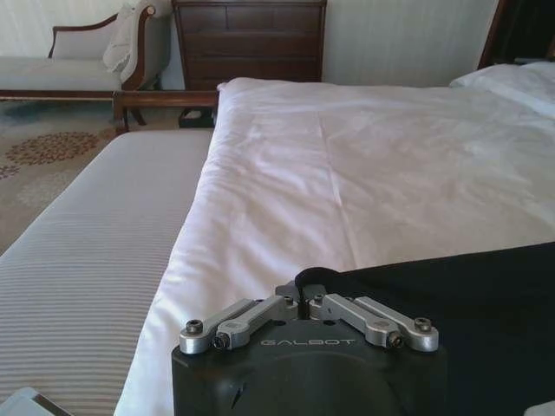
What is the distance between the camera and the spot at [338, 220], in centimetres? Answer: I'd estimate 61.8 cm.
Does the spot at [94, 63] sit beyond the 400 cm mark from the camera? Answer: No.
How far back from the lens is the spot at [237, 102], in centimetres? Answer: Roughly 123.5 cm.
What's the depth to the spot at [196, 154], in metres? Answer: 1.268 m.
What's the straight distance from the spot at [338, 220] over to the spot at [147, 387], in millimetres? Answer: About 394 mm, straight-line.
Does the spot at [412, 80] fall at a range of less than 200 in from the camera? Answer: Yes.
